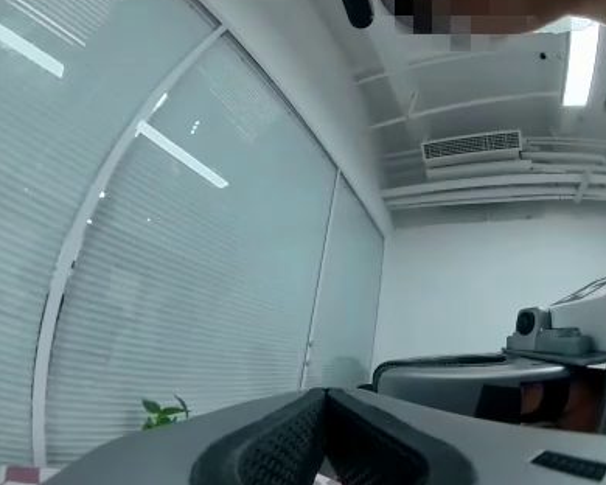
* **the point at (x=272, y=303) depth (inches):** 41.6
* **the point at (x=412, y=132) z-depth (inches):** 94.9
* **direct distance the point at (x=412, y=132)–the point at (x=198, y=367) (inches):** 113.4
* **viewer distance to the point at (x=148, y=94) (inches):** 26.5
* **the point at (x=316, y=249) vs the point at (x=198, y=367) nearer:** point at (x=198, y=367)
